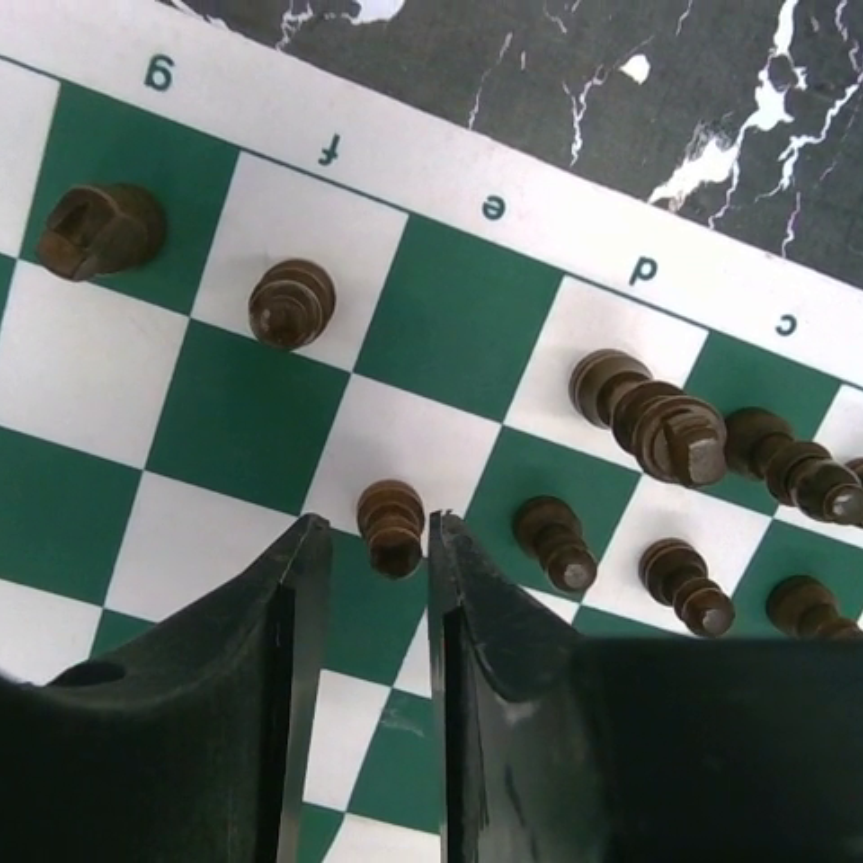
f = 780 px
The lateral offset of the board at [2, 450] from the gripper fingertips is 3.3 inches to the left.
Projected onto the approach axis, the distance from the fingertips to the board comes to 1.1 inches.
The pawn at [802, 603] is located 4.6 inches from the end effector's fingertips.
